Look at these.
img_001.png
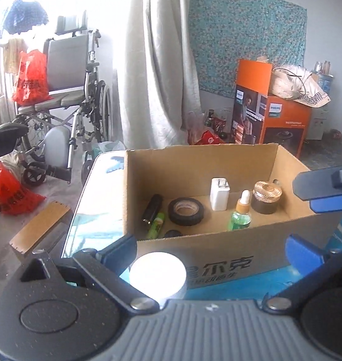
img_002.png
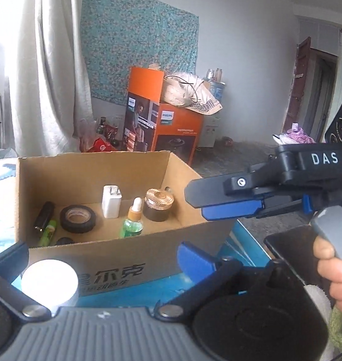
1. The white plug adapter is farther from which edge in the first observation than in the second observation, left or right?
left
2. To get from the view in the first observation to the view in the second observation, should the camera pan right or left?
right
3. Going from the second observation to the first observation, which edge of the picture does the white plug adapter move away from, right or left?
left
